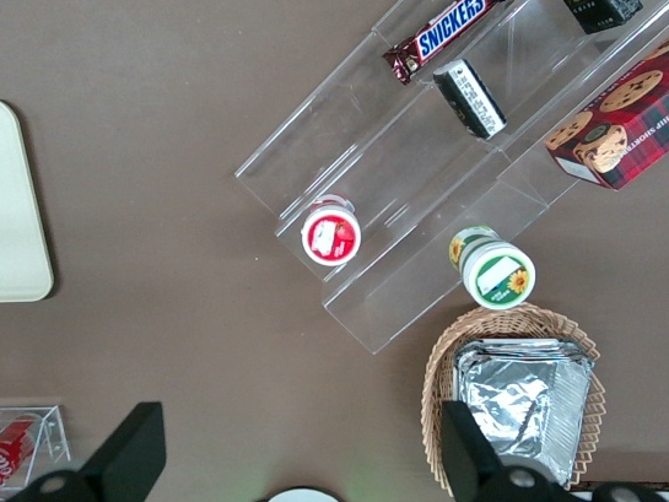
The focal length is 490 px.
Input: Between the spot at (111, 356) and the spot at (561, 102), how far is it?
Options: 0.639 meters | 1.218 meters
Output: 0.639 meters
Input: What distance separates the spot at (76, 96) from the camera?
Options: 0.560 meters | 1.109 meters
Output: 0.560 meters
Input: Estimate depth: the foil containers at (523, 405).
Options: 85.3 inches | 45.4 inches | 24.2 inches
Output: 24.2 inches
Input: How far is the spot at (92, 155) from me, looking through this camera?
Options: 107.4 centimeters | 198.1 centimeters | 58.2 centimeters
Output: 58.2 centimeters
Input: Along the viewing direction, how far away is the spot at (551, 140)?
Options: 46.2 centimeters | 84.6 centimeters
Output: 46.2 centimeters
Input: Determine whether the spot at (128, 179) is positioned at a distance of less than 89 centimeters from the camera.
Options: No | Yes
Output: Yes
